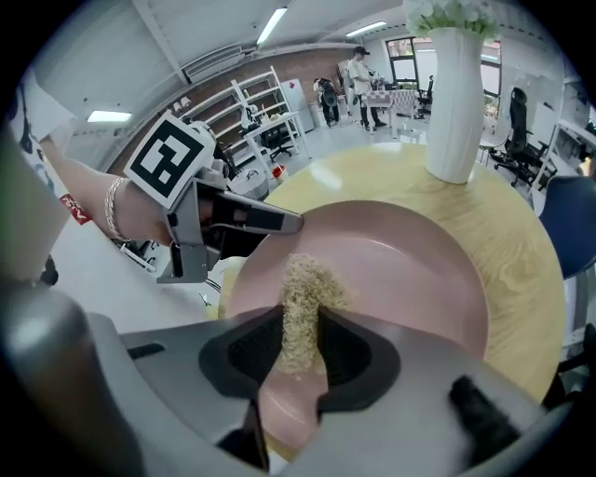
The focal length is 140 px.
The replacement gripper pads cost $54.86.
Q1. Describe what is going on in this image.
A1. A gripper holds a tan, rough-textured item by a pink plate on a round wooden table, while another gripper touches the plate's rim and people stand in the room behind.

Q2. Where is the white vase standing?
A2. on the round table

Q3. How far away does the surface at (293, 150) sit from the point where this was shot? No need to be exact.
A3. Approximately 2.59m.

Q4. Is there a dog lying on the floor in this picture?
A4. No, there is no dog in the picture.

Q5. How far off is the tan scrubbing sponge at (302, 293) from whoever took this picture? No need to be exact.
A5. It's 0.11m away.

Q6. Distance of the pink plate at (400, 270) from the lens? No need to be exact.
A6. 0.13m or so.

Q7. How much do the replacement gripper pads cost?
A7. The replacement gripper pads cost $54.86.

